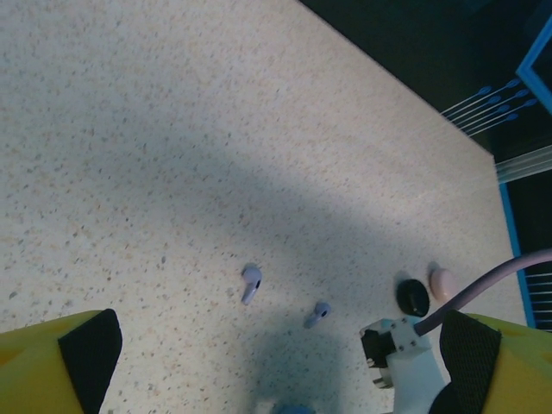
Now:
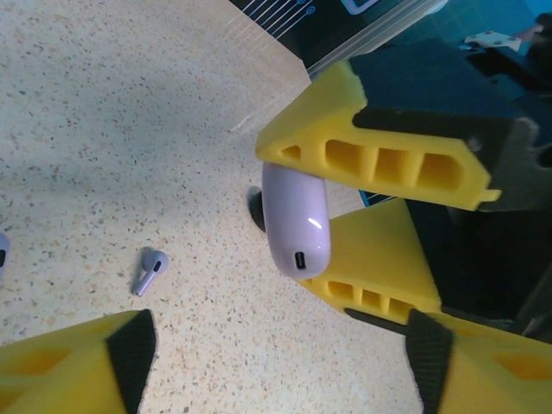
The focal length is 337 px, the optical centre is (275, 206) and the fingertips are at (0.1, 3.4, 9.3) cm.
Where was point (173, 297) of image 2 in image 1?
[326, 337]
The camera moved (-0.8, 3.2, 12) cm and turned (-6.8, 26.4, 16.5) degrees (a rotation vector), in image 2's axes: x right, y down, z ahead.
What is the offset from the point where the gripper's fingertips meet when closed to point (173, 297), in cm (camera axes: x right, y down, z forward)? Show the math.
Match in image 1: (326, 337)
Lens distortion: small
Without the rotation = (326, 337) rotated by (6.8, -26.4, -16.5) degrees = (200, 297)
Parallax in x = 200 - 173 = 27 px
Pixels from centre = 200 - 275 = -75 px
Depth = (focal length * move right - pixels from centre * move ahead) / parallax = (337 * (-0.8) - (-75) * 12) / 27 = (-269.6 - (-900)) / 27 = 630.4 / 27 = 23.3 cm
Right of the camera = (x - centre x) * depth / focal length = (173 - 275) * 23.3 / 337 = -7.1 cm
Down from the camera = (y - centre y) * depth / focal length = (297 - 206) * 23.3 / 337 = 6.3 cm
From the fingertips = (right, down, depth) - fingertips = (-7.1, 6.3, 23.3) - (0.1, 3.4, 9.3) = (-7.2, 2.9, 14.0) cm
Is that point where the fingertips would close? no
